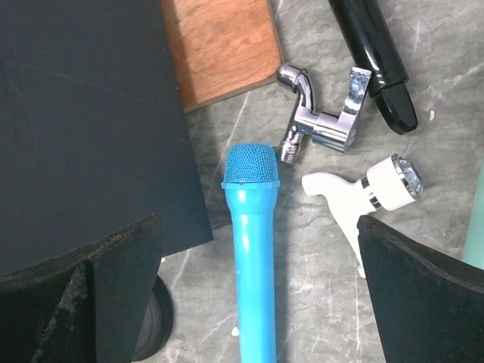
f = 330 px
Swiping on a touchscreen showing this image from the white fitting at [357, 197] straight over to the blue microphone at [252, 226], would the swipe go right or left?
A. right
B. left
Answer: B.
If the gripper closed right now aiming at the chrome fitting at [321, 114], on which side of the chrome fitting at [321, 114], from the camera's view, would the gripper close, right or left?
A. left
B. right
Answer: A.
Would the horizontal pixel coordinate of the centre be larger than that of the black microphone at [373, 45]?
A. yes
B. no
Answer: B.
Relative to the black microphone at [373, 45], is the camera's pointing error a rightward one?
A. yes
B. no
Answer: B.
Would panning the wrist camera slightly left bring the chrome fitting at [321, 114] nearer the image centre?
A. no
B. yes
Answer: A.
